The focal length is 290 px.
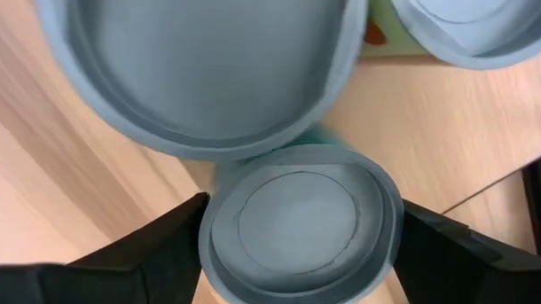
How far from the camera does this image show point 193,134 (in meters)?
0.071

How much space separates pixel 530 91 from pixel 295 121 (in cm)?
15.1

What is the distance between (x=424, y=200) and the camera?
0.512ft

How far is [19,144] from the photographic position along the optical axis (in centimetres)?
15.1

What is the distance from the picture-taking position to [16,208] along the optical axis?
15.9 centimetres

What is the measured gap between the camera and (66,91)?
0.148 m

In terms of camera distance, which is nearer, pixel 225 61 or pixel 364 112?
pixel 225 61

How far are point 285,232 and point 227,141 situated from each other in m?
0.042

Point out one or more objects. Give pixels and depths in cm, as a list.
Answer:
- small teal can [298,225]: 9.6 cm
- larger can [201,65]: 6.7 cm

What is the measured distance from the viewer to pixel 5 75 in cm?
14.1

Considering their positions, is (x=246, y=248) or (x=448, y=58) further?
(x=246, y=248)

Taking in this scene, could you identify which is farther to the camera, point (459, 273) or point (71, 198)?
point (71, 198)

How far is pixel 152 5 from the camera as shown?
63 millimetres

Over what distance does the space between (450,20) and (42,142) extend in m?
0.189

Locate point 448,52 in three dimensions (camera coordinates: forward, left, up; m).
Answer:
(0.073, -0.045, 0.025)

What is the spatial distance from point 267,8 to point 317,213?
63 millimetres

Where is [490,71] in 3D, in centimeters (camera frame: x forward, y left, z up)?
(13.9, -10.8, 3.9)

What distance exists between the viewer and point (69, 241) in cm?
17.0
